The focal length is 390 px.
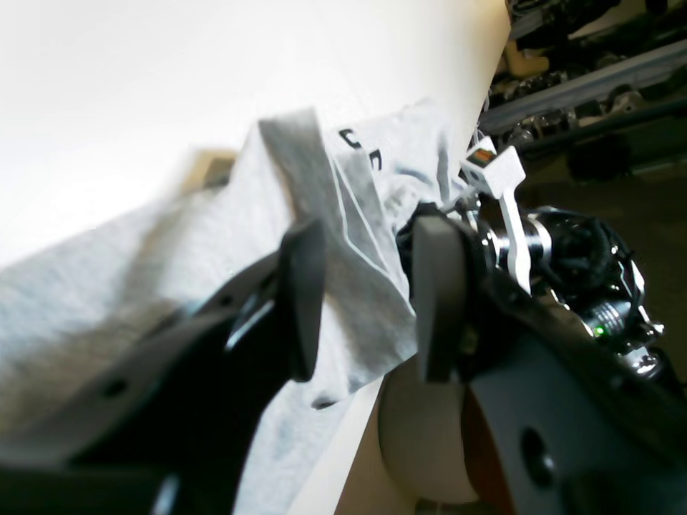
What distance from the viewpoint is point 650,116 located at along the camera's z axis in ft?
1.75

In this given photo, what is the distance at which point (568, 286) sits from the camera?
0.30 meters

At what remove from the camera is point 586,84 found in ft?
2.98

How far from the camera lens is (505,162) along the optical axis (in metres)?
0.26

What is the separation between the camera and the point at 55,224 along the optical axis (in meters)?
0.15

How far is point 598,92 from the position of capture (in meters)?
0.90

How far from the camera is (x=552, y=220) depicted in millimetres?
320

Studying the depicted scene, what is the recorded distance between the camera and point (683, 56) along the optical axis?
0.76 metres
